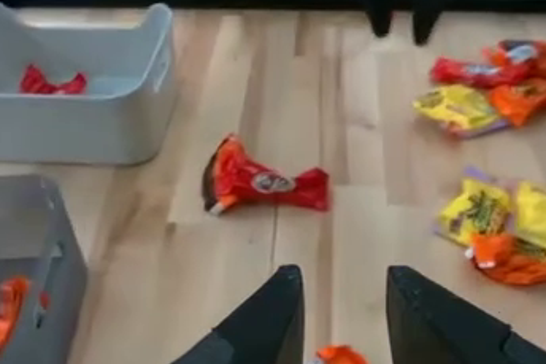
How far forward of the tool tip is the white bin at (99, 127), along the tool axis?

12 inches

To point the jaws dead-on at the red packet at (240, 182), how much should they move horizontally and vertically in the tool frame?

2 inches to the left, 3 inches down

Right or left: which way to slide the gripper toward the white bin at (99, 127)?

left

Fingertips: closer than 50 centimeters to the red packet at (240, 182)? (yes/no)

yes

